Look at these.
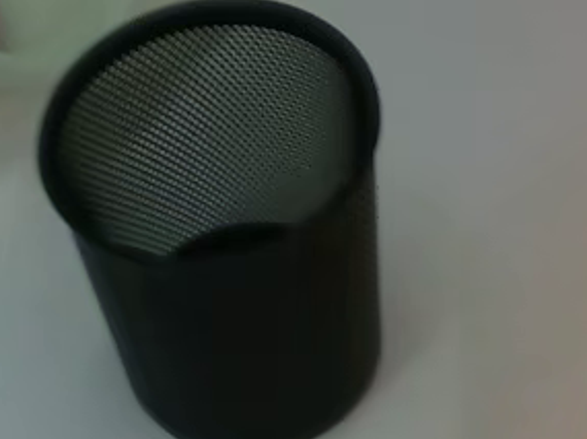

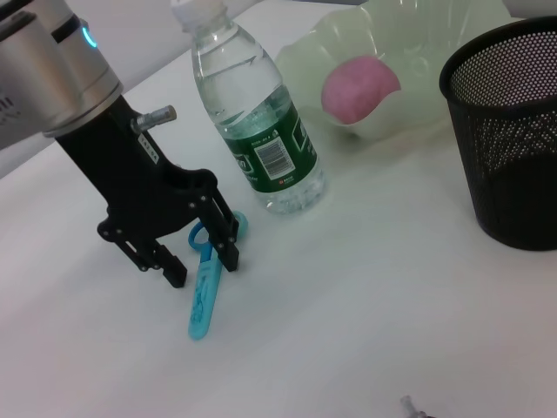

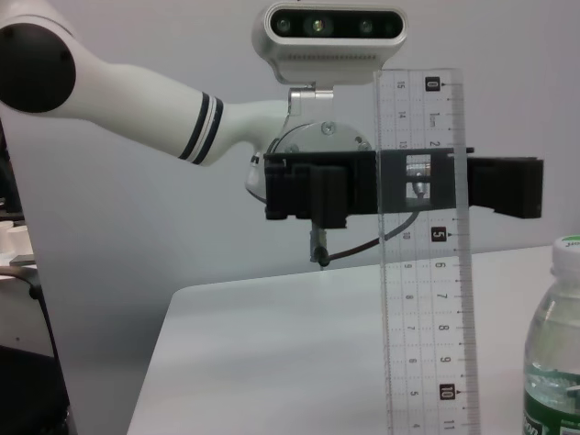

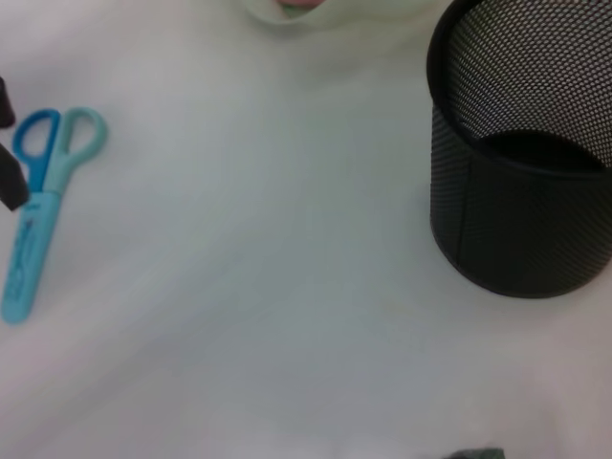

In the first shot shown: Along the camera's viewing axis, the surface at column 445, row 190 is 40.7 cm out.
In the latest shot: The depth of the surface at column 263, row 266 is 26.8 cm.
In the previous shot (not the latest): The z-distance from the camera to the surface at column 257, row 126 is 47.2 cm.
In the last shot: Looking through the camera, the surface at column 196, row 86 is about 32.5 cm away.
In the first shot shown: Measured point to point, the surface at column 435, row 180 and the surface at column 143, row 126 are 11.3 cm apart.
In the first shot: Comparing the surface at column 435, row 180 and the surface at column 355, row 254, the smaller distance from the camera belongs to the surface at column 355, row 254.
